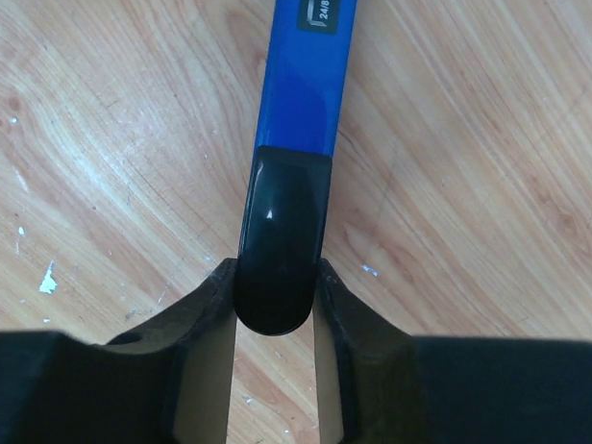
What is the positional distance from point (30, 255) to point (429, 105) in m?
0.20

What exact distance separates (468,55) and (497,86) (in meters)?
0.02

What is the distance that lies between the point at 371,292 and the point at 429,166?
6.8cm

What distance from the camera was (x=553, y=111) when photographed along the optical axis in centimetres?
17.1

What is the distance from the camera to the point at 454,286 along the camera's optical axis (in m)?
0.19

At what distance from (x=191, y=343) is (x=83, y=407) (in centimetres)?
3.3

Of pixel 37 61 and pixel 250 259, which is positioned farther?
pixel 37 61

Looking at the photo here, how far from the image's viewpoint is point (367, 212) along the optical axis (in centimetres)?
18.0

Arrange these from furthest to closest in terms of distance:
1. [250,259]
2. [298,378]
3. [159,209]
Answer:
1. [298,378]
2. [159,209]
3. [250,259]

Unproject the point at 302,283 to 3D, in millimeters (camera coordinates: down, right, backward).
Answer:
(21, 2, -125)

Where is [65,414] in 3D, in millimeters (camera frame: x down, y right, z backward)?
(18, -21, -34)

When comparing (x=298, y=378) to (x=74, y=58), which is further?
(x=298, y=378)

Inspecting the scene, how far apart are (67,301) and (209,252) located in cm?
7.7

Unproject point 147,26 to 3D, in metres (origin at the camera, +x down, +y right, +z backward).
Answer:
(-0.083, -0.063, -0.156)

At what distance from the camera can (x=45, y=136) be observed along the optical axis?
16.6 cm

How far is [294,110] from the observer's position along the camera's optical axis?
0.396 feet

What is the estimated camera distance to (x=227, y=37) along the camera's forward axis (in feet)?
0.52

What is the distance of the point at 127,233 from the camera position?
179mm

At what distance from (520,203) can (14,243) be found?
246 millimetres

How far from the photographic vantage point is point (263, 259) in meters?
0.12

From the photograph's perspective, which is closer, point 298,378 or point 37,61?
point 37,61

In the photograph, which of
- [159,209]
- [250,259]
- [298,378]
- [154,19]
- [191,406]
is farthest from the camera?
[298,378]

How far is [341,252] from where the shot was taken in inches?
7.28
